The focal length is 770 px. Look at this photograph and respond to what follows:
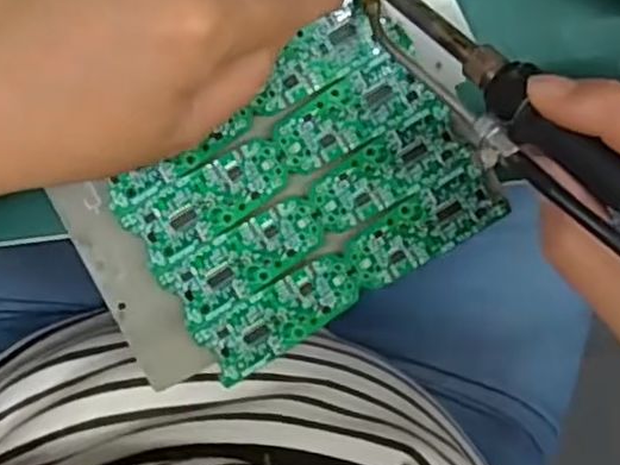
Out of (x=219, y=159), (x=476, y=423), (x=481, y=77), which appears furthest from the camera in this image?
(x=476, y=423)

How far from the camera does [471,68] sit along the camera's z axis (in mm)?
249

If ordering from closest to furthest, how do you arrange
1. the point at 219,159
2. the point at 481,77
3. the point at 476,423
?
the point at 481,77
the point at 219,159
the point at 476,423

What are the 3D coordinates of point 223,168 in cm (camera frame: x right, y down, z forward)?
(-3.3, -2.4, 28.4)

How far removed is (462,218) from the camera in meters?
0.303

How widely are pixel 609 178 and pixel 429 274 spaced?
0.280 metres

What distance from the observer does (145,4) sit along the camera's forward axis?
19.4cm

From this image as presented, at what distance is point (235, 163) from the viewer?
0.935ft

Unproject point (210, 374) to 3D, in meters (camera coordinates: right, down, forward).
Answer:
(-0.039, 0.053, 0.305)

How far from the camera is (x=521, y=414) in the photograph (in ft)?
1.693

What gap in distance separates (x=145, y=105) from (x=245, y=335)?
0.387 feet

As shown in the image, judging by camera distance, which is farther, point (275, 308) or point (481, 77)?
point (275, 308)

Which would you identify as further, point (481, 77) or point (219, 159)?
point (219, 159)

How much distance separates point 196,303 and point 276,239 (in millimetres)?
38

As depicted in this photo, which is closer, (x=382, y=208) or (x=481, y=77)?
(x=481, y=77)

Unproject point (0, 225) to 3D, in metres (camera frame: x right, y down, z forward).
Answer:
(-0.113, -0.003, 0.275)

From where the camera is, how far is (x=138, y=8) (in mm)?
194

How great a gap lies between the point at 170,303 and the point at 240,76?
0.099 meters

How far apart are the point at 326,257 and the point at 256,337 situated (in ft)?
0.131

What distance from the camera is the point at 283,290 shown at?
0.299 m

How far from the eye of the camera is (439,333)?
1.660ft

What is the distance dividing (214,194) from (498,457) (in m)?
0.312

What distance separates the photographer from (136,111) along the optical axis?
8.32 inches
